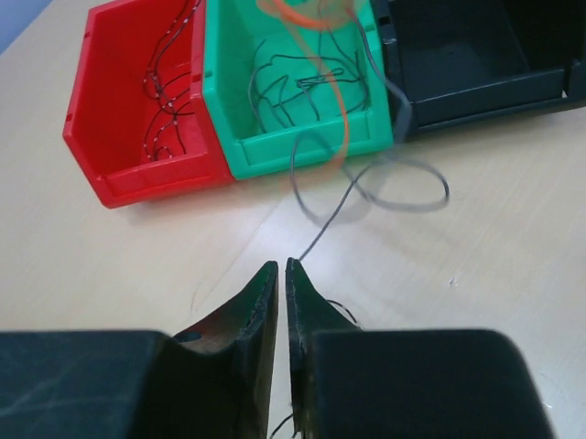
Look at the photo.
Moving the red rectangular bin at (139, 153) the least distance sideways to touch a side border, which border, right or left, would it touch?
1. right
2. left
2. left
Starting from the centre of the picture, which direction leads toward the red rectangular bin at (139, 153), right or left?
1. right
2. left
2. left
